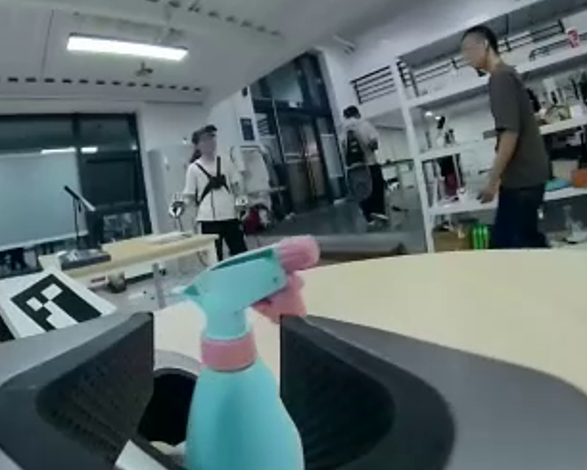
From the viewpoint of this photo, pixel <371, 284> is 0.6 m away.
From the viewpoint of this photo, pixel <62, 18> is 1.5 m away.
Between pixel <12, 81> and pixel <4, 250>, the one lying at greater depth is pixel <4, 250>.
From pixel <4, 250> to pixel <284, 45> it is 4.5 m.
